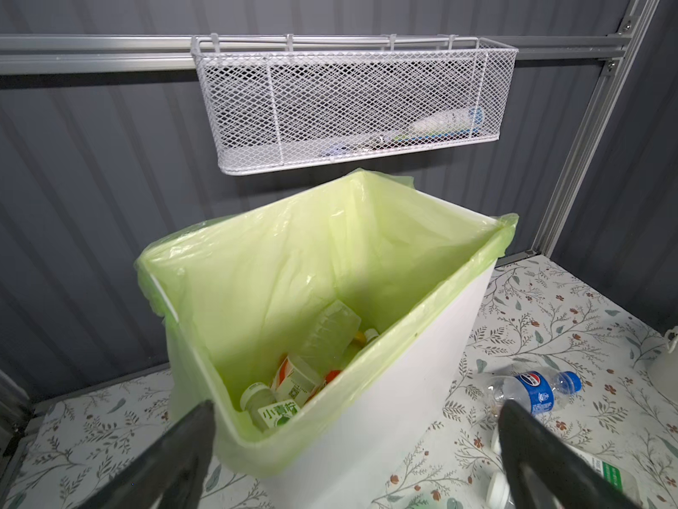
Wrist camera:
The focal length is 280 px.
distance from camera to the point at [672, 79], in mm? I'd estimate 488 millimeters.
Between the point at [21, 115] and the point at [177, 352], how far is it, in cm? Close to 34.7 centimeters.
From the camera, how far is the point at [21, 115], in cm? Its depth is about 33.9 centimeters.
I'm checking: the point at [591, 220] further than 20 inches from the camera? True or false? true
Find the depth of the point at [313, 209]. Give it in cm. Around 37.4 centimeters.
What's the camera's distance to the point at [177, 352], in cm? It's 20.0 centimeters away.
